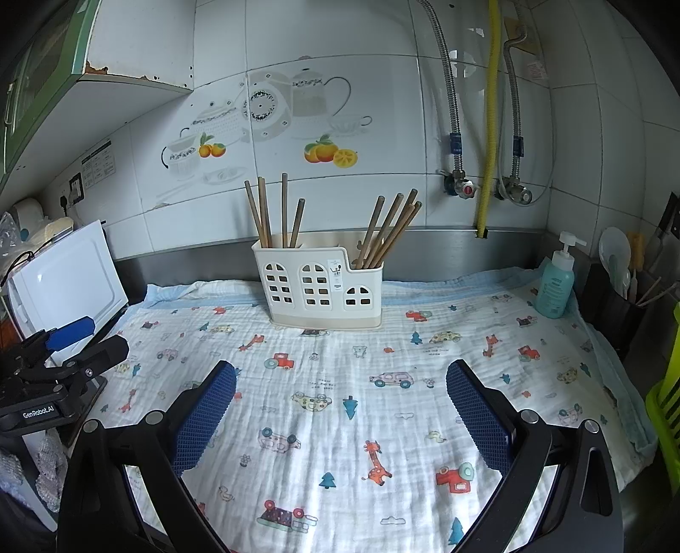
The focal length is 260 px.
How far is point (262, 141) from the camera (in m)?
0.431
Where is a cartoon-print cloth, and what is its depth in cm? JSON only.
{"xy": [341, 444], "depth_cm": 24.5}
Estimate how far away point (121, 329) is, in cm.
44.4
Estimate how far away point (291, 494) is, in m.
0.194
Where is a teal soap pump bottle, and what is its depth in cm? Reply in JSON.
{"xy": [558, 275], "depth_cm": 34.5}
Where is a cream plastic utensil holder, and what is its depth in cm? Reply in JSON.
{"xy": [313, 286], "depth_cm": 38.5}
